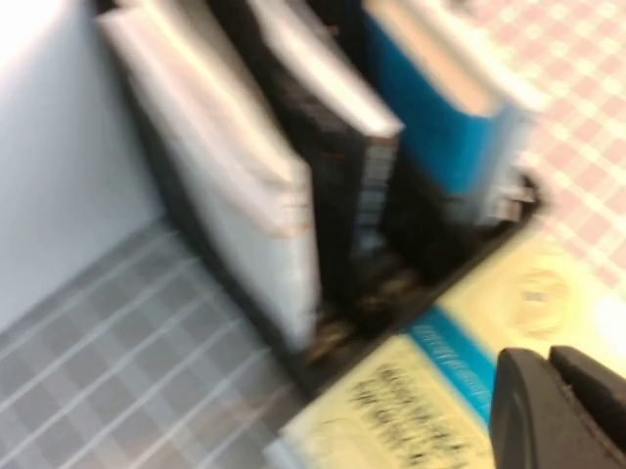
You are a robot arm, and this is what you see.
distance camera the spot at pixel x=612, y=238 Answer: about 63 cm
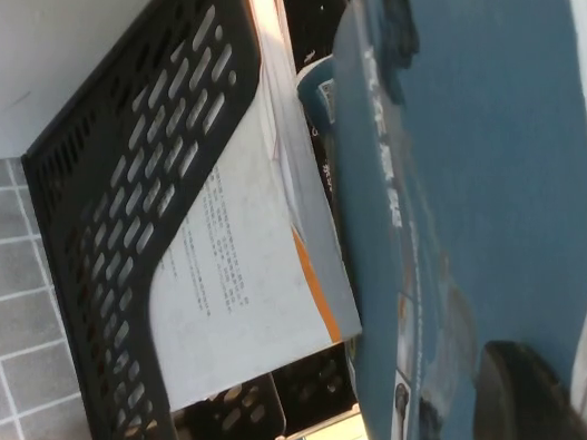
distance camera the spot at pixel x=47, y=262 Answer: about 51 cm
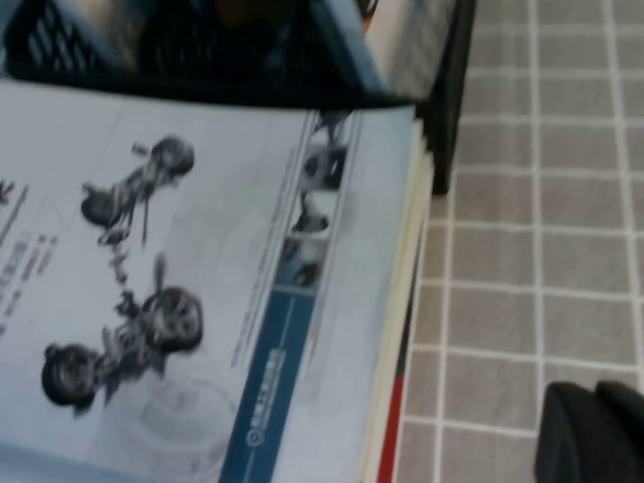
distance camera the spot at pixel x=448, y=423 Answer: about 34 cm
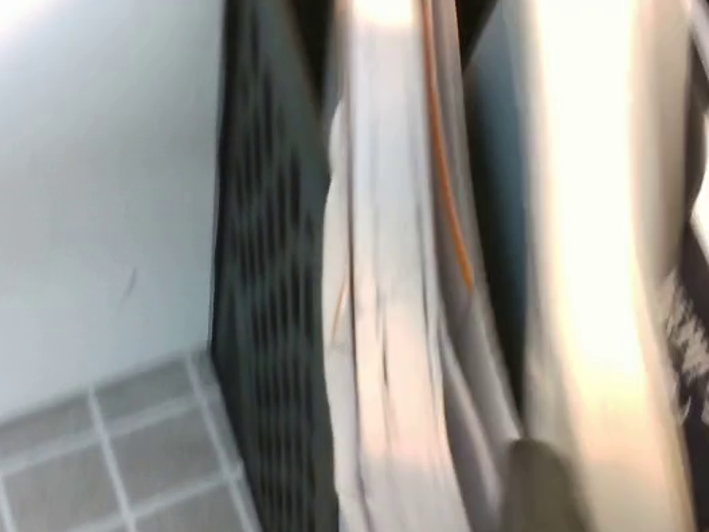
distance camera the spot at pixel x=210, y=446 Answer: about 41 cm
